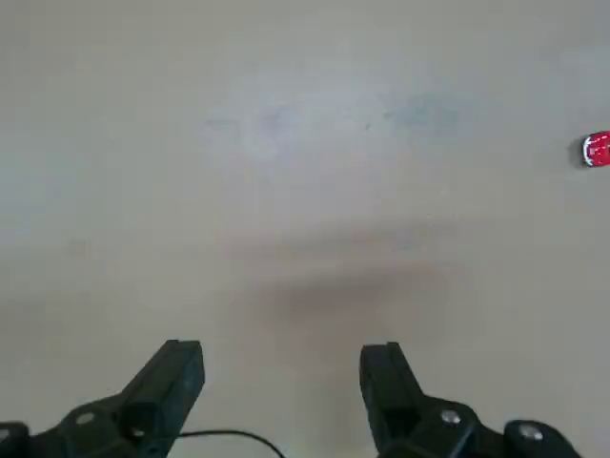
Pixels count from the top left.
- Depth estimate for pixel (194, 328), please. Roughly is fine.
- 577 millimetres, roughly.
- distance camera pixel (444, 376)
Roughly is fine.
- Pixel (444, 376) sits about 583 millimetres away.
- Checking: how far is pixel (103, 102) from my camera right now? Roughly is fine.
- 520 millimetres from the camera.
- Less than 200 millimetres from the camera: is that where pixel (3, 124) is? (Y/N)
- N
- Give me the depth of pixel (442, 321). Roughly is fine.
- It's about 566 millimetres away.
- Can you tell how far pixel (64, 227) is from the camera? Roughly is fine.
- Approximately 553 millimetres.
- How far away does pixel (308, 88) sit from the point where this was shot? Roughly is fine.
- It's roughly 512 millimetres from the lens.
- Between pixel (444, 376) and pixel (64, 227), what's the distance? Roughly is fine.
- They're about 632 millimetres apart.
